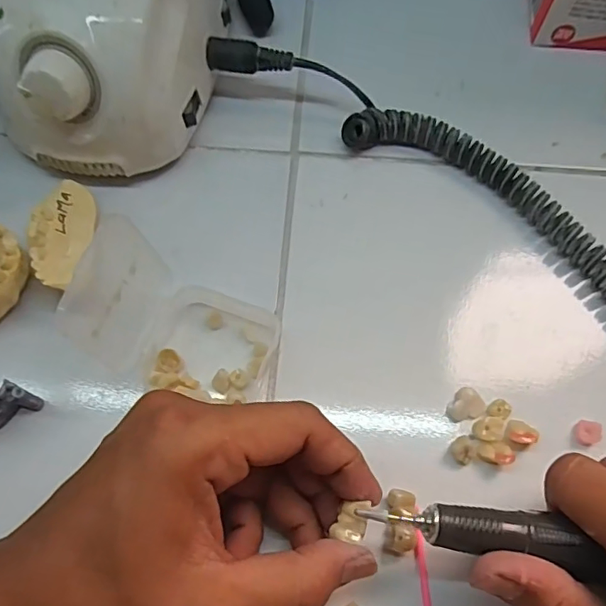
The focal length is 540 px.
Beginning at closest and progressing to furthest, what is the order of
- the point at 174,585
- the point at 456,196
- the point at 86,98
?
the point at 174,585, the point at 86,98, the point at 456,196

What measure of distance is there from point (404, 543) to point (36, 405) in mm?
182

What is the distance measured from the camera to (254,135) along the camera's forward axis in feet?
1.06

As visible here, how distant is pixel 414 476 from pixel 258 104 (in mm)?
229

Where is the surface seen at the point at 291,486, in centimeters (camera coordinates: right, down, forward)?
(-0.5, 7.8, 22.1)

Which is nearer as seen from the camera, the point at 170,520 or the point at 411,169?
the point at 170,520

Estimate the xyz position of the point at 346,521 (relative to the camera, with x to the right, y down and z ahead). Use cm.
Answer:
(1.7, 8.8, 20.8)

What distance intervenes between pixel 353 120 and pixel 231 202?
80mm

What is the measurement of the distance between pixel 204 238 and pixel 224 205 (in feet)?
0.08

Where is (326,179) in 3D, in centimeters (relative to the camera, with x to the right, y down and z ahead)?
(1.2, -6.7, 31.2)

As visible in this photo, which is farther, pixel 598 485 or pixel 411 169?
pixel 411 169

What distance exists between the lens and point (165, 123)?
0.29m

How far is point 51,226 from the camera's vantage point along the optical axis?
27.8cm

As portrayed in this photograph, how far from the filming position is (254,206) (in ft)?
1.00

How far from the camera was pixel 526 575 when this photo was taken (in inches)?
7.18

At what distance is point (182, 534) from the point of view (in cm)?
17.2

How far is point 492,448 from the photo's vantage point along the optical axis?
24.6 centimetres

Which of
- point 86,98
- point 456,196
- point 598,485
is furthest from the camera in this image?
point 456,196

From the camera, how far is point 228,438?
7.09 inches

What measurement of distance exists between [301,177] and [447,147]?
8.1 centimetres

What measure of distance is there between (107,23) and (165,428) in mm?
192

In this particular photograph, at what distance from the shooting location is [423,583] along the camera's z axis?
22.4 centimetres

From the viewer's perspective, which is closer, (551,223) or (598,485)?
(598,485)
